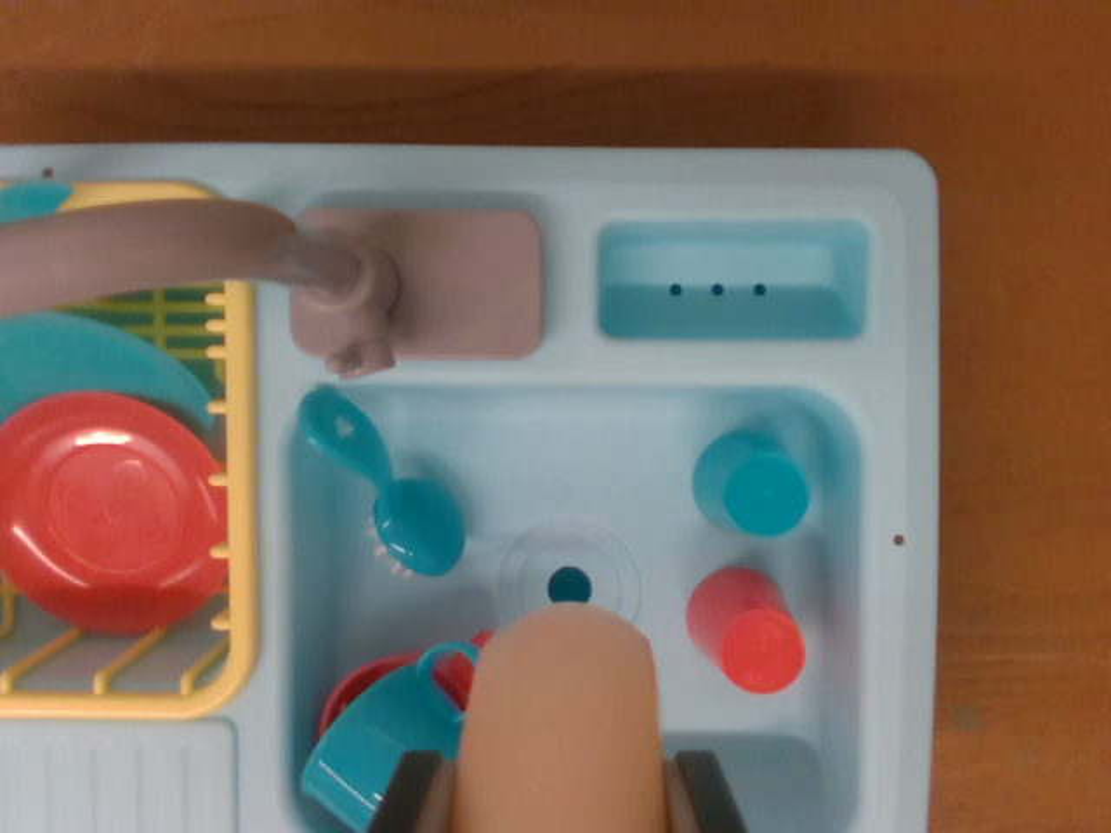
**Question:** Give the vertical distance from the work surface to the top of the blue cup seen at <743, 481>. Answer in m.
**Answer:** 0.095 m

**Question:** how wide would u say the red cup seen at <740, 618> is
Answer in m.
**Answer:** 0.036 m

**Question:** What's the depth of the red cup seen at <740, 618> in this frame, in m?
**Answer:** 0.376 m

